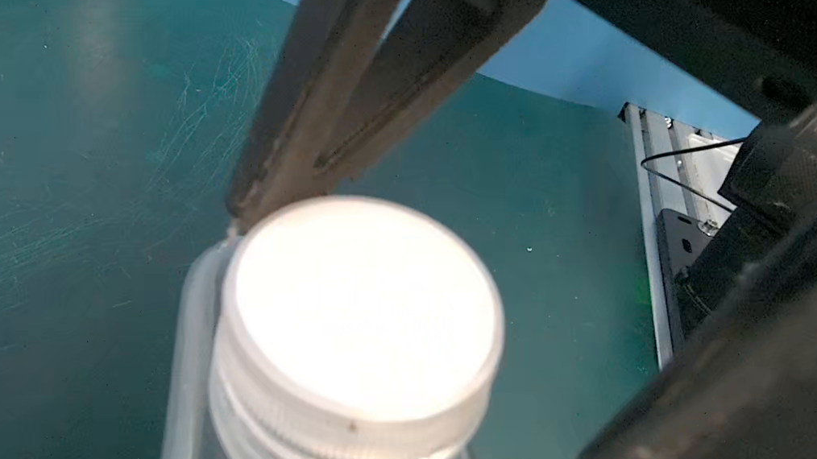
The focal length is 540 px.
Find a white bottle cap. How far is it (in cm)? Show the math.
Position in the image: (358, 328)
Endpoints: (216, 342), (492, 379)
Size in pixels = sqrt((492 - 216)^2 + (379 - 342)^2) = 278 px
Real size ≈ 3.6 cm
Depth = focal length * real size / size in pixels = 540 * 3.6 / 278 = 7.0 cm
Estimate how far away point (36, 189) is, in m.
0.300
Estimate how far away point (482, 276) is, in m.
0.079
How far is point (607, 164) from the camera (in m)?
0.464
